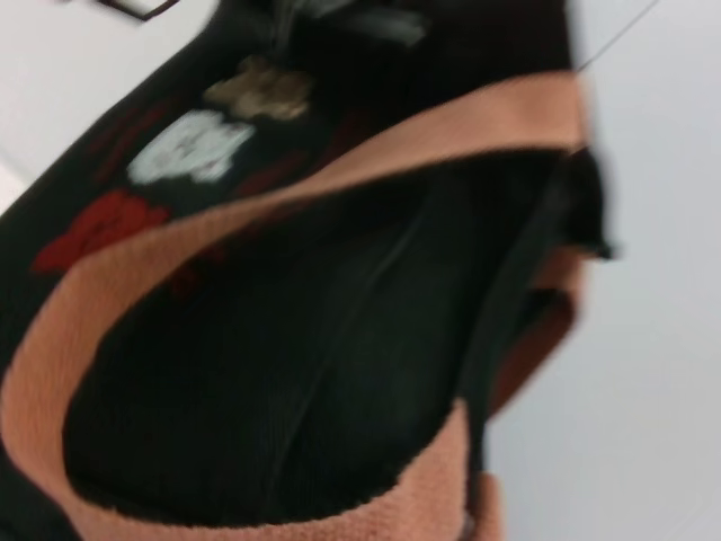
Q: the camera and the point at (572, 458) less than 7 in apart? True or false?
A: false
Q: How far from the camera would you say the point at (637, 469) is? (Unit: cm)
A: 32.8 cm.
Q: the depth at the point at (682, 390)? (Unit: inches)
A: Maybe 12.8 in.
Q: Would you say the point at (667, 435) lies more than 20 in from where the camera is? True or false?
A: false
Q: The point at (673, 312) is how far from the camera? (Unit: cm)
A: Maybe 32.4 cm.
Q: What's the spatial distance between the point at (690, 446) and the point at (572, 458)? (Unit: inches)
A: About 2.1 in apart.
